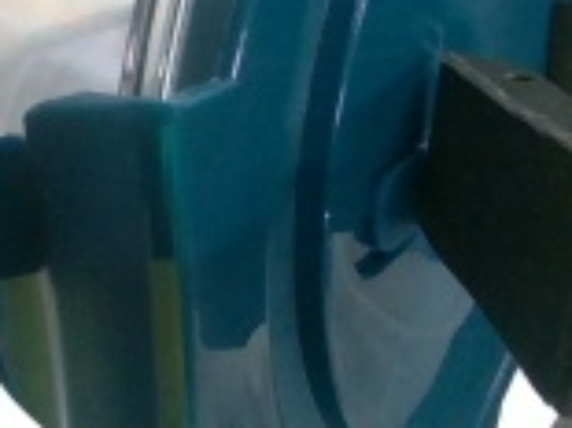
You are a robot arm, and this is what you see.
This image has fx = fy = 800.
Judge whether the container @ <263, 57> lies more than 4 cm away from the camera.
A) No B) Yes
B) Yes
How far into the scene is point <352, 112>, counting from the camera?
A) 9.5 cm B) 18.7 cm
A) 9.5 cm
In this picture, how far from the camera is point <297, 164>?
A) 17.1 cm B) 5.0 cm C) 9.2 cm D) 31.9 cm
C) 9.2 cm
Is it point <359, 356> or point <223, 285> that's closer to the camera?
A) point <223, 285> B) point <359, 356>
A) point <223, 285>
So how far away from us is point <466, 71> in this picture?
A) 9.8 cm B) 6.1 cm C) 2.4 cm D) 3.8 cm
A) 9.8 cm
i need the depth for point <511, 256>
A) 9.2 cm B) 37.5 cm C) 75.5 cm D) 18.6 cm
A) 9.2 cm
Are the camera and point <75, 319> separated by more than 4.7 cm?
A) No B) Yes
B) Yes
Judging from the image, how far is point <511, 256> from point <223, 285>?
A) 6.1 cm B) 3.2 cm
B) 3.2 cm
